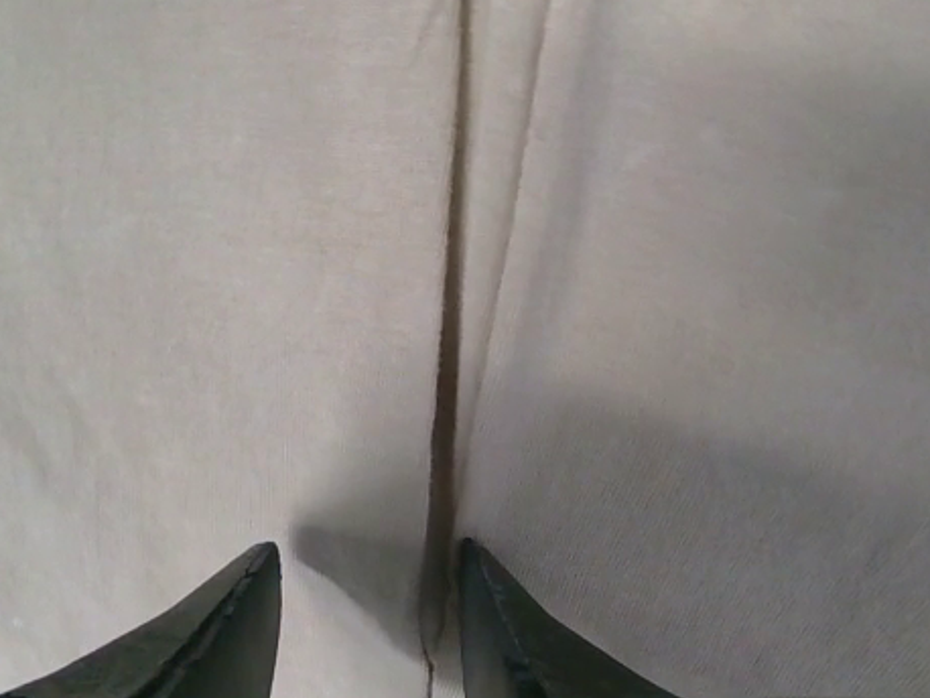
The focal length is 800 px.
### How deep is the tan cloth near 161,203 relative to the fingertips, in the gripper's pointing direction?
In the gripper's forward direction, the gap from the tips to the tan cloth near 161,203 measures 3.8 cm.

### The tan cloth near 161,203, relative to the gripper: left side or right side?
The tan cloth near 161,203 lies to the gripper's left.

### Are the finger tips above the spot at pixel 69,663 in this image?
Yes.

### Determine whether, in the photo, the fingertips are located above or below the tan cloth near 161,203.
The fingertips appear below the tan cloth near 161,203 in the photo.

